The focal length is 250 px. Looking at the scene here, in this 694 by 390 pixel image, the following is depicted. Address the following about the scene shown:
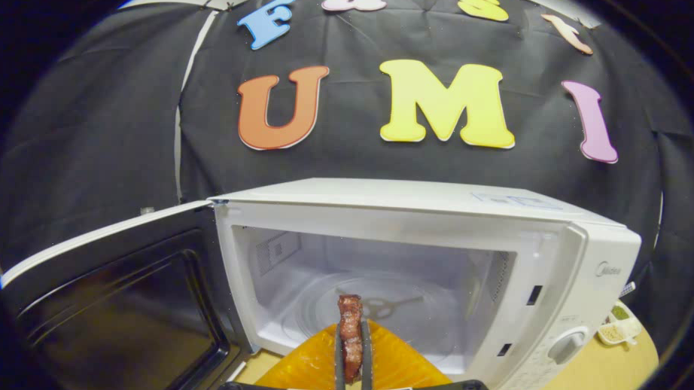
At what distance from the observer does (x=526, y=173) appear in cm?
52.4

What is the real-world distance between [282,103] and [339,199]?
1.995 feet

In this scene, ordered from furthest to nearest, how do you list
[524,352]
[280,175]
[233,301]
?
[280,175] > [233,301] > [524,352]

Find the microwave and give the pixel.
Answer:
[430, 202]

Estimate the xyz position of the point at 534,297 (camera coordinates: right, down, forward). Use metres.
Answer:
(0.169, 0.092, 0.146)

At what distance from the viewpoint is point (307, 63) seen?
2.154 feet

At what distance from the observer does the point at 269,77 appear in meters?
0.69

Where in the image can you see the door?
(123, 307)

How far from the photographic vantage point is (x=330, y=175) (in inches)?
26.06

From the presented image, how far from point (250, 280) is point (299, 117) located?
554mm

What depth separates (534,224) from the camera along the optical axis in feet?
0.49

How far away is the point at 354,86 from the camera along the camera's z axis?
2.070 ft

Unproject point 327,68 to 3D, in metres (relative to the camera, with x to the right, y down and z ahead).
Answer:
(-0.057, -0.446, 0.644)

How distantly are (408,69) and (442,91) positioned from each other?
0.393 ft

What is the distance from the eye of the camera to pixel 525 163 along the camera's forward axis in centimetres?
52.4

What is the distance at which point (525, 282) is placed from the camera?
0.15 meters

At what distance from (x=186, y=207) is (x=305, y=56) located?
698 millimetres

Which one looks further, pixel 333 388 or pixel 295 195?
pixel 295 195

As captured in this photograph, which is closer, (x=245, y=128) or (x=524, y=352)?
(x=524, y=352)
